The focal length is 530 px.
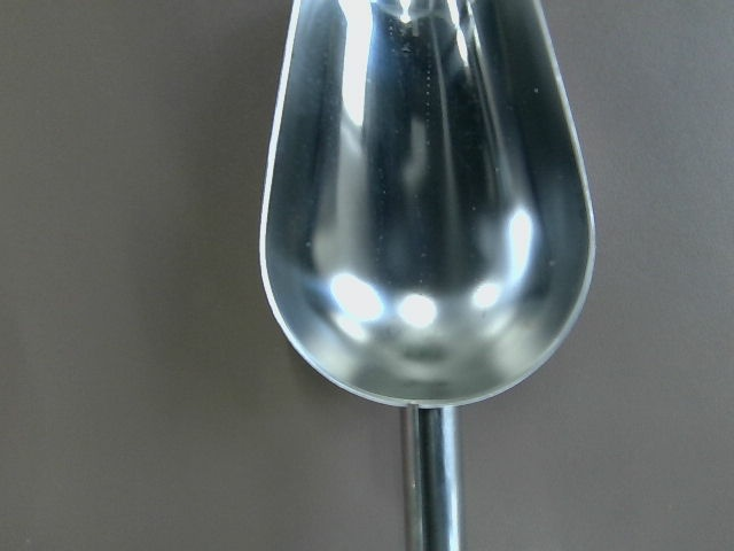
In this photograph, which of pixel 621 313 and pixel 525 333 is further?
pixel 621 313

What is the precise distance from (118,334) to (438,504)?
0.143 m

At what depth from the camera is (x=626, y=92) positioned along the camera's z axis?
183 millimetres

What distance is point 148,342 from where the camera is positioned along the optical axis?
213 millimetres

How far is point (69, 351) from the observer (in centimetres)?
21.7

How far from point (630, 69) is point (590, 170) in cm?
3.6

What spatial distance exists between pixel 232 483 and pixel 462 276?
133mm

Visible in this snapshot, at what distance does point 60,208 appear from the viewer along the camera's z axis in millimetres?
209

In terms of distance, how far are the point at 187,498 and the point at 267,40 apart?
18.5 cm

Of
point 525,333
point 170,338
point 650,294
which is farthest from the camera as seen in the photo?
point 170,338

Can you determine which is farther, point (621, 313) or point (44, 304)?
point (44, 304)

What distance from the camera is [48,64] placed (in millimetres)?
202

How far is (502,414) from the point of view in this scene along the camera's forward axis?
0.666 ft

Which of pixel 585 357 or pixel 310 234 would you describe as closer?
pixel 310 234

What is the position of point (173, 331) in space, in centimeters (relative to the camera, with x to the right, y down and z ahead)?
(-7.8, 2.3, 21.1)

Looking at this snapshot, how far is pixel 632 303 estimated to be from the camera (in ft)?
0.632

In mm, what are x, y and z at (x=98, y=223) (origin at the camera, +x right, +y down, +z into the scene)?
(-106, -20, 209)

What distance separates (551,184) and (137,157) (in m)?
0.151

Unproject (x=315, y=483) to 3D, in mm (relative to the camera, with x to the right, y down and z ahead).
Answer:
(-21, 85, 214)

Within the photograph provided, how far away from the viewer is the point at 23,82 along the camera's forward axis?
0.204 m

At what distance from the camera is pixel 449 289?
0.164m

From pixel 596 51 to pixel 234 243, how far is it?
0.483ft

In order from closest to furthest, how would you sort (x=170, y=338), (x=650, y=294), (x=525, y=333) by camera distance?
(x=525, y=333) < (x=650, y=294) < (x=170, y=338)
